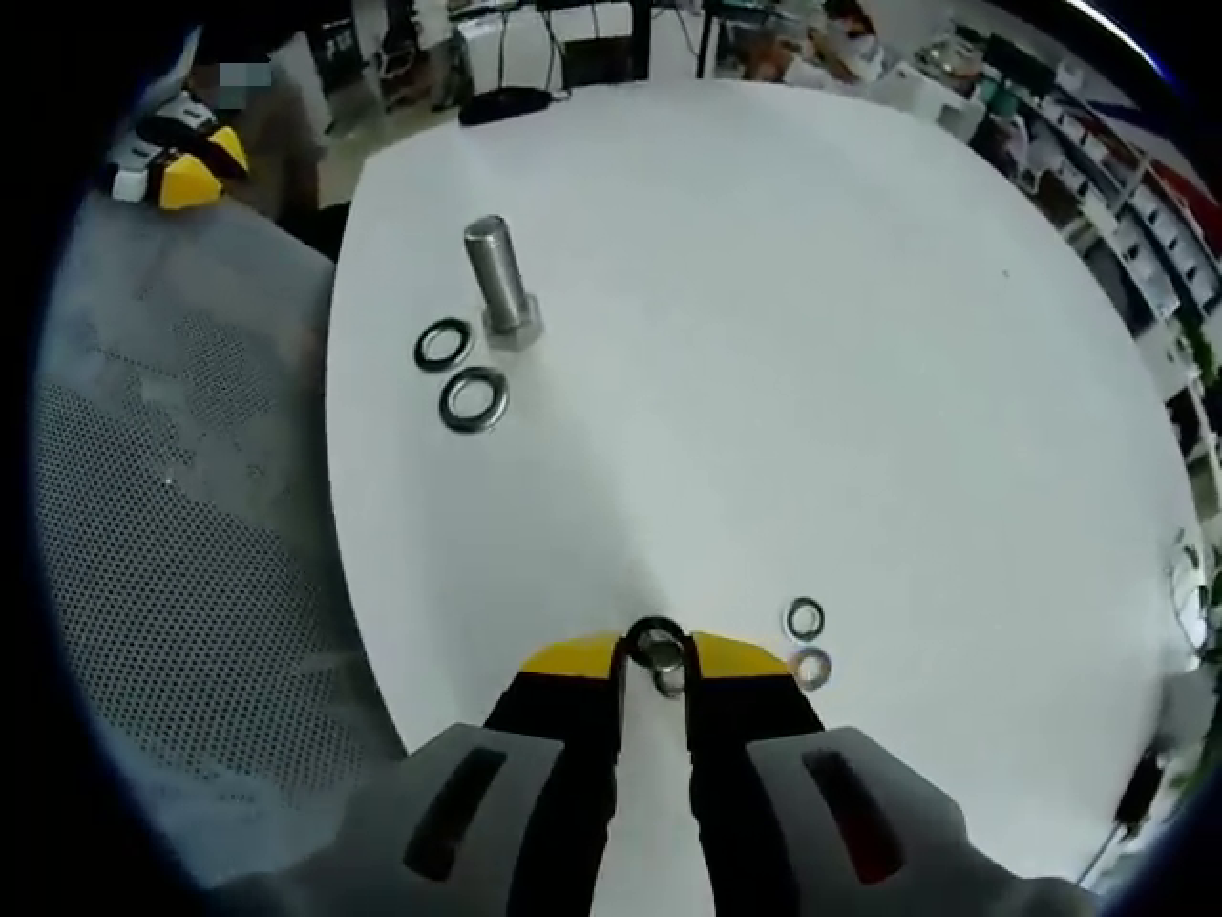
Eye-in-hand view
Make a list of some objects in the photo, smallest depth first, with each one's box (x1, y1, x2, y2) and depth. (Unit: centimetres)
large silver bolt: [464, 214, 542, 350], 18.2 cm
metal washer: [439, 367, 508, 434], 18.9 cm
metal washer: [414, 317, 474, 373], 19.3 cm

